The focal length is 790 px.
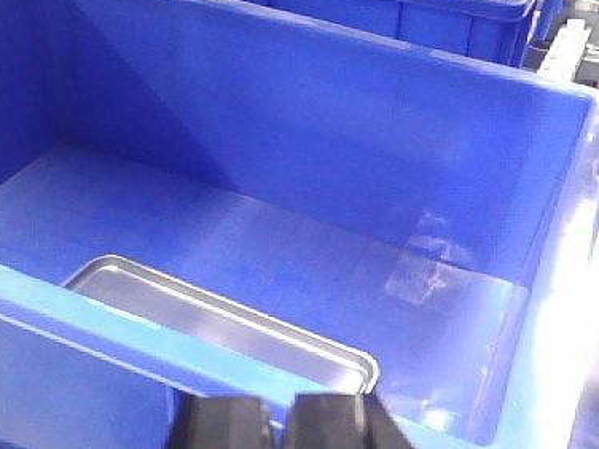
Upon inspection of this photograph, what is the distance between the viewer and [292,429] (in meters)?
0.107

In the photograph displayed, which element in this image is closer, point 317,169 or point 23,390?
point 23,390

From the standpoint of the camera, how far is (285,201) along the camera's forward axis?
2.143ft

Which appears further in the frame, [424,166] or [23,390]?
[424,166]

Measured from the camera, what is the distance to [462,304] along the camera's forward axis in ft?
1.910

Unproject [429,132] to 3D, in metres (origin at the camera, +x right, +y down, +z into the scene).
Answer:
(0.092, -0.065, 0.566)

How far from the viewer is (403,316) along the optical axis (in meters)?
0.573

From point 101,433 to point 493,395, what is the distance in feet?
0.859

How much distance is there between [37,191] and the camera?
0.661m

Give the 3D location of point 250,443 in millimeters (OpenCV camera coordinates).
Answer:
(-6, 28, 101)

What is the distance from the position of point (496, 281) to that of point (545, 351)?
0.274 meters

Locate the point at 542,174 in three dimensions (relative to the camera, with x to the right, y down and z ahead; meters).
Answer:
(0.165, -0.034, 0.547)

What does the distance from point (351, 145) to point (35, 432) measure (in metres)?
0.311

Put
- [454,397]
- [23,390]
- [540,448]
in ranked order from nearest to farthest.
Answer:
[540,448] < [23,390] < [454,397]

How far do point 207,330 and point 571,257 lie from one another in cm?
26.4

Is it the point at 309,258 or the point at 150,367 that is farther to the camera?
the point at 309,258

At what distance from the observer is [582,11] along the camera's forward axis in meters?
1.013

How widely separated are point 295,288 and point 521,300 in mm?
163

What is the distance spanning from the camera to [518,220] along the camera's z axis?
572 mm

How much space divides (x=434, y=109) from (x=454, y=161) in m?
0.042

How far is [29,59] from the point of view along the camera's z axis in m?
0.651

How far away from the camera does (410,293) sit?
1.932ft

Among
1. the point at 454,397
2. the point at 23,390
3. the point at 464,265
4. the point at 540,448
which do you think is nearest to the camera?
the point at 540,448
